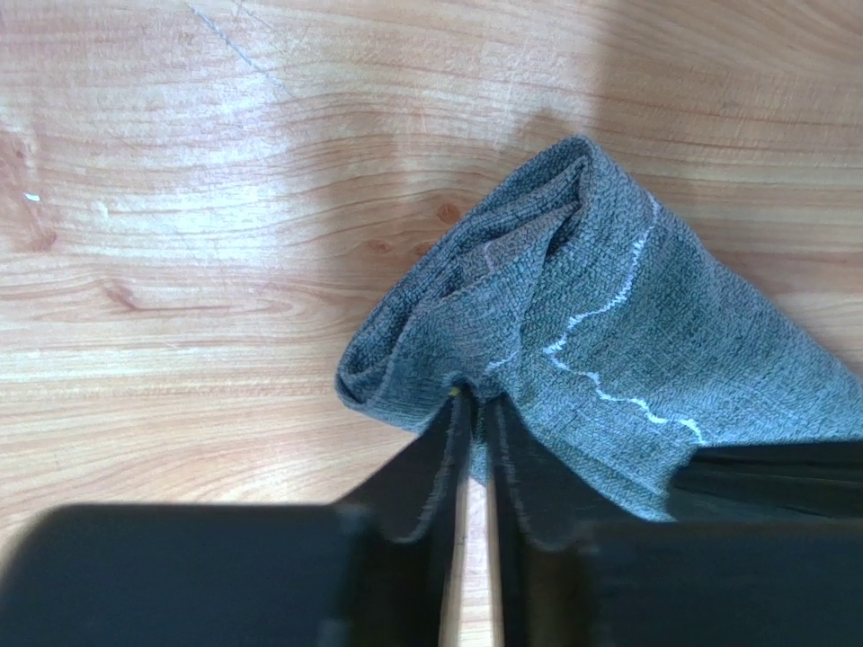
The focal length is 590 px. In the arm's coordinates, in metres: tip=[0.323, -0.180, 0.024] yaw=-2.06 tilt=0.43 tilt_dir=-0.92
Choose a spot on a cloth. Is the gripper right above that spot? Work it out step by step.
Cloth: pixel (567, 306)
Going straight down, the gripper lands at: (468, 370)
Error right in the picture ~ 0.018 m
Error up in the picture ~ 0.030 m
Picture right, in the arm's axes = (cos(yaw), sin(yaw)) = (cos(-2.06), sin(-2.06)) = (-0.470, -0.883)
Picture up, in the arm's axes = (-sin(yaw), cos(yaw)) = (0.883, -0.470)
Move = error right * picture right + error up * picture up = 0.018 * (-0.470, -0.883) + 0.030 * (0.883, -0.470) = (0.018, -0.030) m
Goal = tip + move = (0.323, -0.180) + (0.018, -0.030) = (0.341, -0.210) m
Distance to move = sqrt(0.018**2 + (-0.030)**2) = 0.035 m
Lined up (within 0.02 m)? 0.035 >= 0.02, so no
